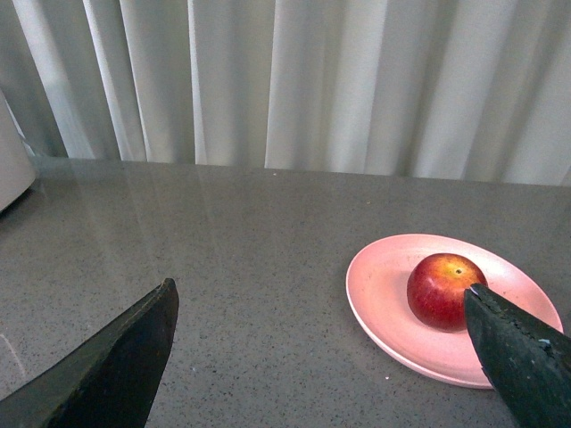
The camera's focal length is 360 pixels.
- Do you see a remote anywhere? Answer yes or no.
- No.
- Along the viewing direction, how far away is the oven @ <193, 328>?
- No oven in view, so I can't say.
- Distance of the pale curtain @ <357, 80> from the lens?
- 0.636 m.
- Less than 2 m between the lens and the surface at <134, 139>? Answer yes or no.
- Yes.
